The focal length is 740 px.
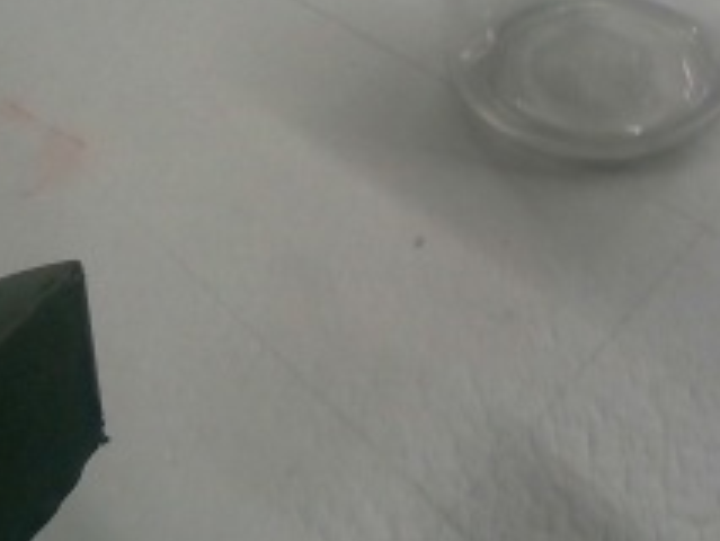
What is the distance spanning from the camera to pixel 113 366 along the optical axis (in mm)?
179

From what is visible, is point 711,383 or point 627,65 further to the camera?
point 627,65

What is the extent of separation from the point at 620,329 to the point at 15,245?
15.9 cm

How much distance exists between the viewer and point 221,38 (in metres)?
0.242

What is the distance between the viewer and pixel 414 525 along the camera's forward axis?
5.78 inches

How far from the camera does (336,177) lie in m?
0.200

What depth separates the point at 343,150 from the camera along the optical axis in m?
0.205

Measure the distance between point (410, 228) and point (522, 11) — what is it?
0.090m

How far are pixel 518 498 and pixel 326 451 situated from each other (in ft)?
0.135

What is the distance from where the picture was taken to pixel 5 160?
0.224 meters

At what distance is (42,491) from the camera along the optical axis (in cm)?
8.1

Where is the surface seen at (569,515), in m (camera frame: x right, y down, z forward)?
(0.041, 0.048, 0.143)

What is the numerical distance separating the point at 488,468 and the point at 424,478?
1.3cm

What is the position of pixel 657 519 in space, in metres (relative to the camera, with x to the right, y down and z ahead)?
(0.057, 0.048, 0.140)

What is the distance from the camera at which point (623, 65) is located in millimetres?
207

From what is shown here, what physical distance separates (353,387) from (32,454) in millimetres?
93

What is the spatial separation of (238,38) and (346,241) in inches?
3.71

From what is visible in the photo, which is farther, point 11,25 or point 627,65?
point 11,25

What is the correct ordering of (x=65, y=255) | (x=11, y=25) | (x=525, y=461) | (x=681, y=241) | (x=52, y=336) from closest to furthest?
(x=52, y=336), (x=525, y=461), (x=681, y=241), (x=65, y=255), (x=11, y=25)

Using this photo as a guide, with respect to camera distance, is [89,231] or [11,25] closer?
[89,231]

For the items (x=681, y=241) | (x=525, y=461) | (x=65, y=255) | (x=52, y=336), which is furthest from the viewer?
(x=65, y=255)

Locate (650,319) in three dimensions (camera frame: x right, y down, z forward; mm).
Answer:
(65, 11, 163)

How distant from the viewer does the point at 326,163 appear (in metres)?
0.204
